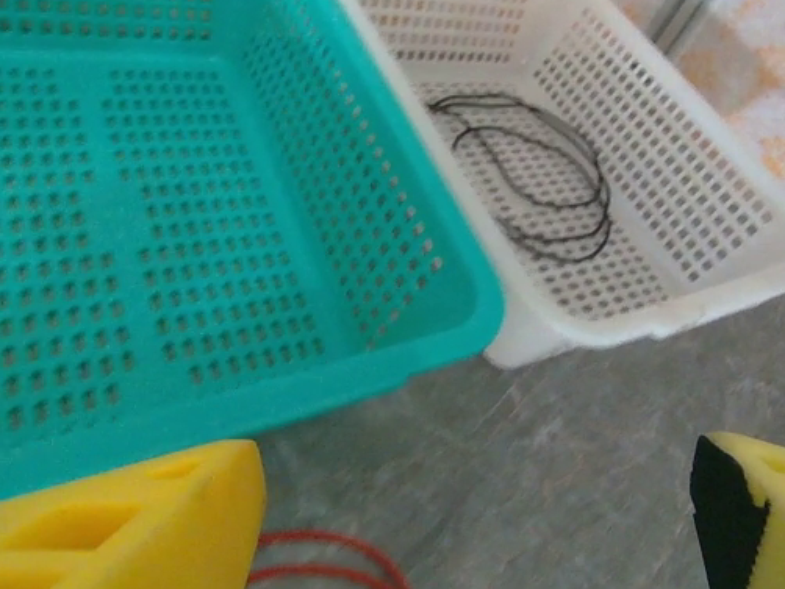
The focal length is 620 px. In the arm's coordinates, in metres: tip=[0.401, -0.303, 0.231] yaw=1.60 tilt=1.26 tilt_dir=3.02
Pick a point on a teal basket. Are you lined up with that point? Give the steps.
Teal basket: at (227, 247)
Spot straight below the gripper: below the image
Offset right in the image ~ -0.064 m
Offset up in the image ~ 0.205 m
Image right, in the arm's axes = (cos(yaw), sin(yaw)) = (cos(1.60), sin(1.60)) = (-0.029, 1.000)
Image up, in the arm's axes = (-sin(yaw), cos(yaw)) = (-1.000, -0.029)
Move = offset right * image right + offset up * image up = -0.064 * (-0.029, 1.000) + 0.205 * (-1.000, -0.029) = (-0.203, -0.070) m
New position = tip + move = (0.401, -0.303) + (-0.203, -0.070) = (0.198, -0.373) m
Length of the move = sqrt((-0.203)**2 + (-0.070)**2) = 0.215 m
Lined up (within 0.02 m)? 0.215 >= 0.02, so no
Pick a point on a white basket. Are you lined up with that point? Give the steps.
White basket: at (710, 239)
Spot straight below the gripper: below the image
Offset right in the image ~ 0.260 m
Offset up in the image ~ 0.282 m
Image right, in the arm's axes = (cos(yaw), sin(yaw)) = (cos(1.60), sin(1.60)) = (-0.029, 1.000)
Image up, in the arm's axes = (-sin(yaw), cos(yaw)) = (-1.000, -0.029)
Move = offset right * image right + offset up * image up = 0.260 * (-0.029, 1.000) + 0.282 * (-1.000, -0.029) = (-0.290, 0.252) m
New position = tip + move = (0.401, -0.303) + (-0.290, 0.252) = (0.111, -0.051) m
Length of the move = sqrt((-0.290)**2 + 0.252**2) = 0.384 m
Lined up (within 0.02 m)? 0.384 >= 0.02, so no
